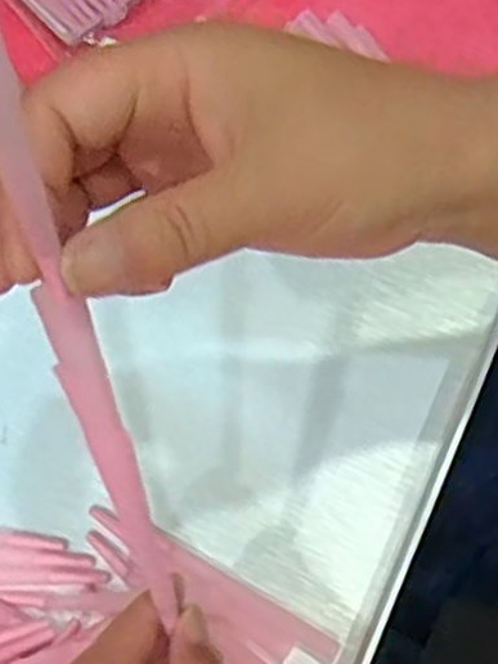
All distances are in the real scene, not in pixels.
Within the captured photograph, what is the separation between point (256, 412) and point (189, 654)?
145mm

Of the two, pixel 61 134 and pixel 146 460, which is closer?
pixel 61 134

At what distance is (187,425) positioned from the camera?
42.7 centimetres

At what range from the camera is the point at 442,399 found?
41.7 centimetres

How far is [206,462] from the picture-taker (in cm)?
42.0

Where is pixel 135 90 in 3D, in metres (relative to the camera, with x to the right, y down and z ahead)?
(-0.029, -0.063, 0.227)

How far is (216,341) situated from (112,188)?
0.172 metres

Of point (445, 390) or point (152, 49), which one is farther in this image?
point (445, 390)

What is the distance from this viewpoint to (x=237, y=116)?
0.226 m

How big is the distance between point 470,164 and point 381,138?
2.6 cm

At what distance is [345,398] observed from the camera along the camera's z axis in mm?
422

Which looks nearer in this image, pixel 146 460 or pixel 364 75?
pixel 364 75

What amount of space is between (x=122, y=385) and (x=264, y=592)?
118mm

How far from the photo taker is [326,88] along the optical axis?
0.746 feet

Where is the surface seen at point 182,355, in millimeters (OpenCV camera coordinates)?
(-33, 12, 436)

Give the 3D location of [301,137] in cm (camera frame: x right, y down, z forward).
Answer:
(1.3, -5.0, 22.5)

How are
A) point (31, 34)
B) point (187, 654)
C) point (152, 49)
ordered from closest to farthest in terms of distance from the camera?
point (152, 49) → point (187, 654) → point (31, 34)

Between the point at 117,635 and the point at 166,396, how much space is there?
0.492 feet

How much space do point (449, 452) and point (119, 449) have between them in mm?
202

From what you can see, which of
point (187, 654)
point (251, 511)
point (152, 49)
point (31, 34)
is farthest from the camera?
point (31, 34)

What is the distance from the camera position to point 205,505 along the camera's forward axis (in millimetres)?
413

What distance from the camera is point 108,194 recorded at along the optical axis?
10.85 inches

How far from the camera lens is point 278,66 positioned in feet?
0.740
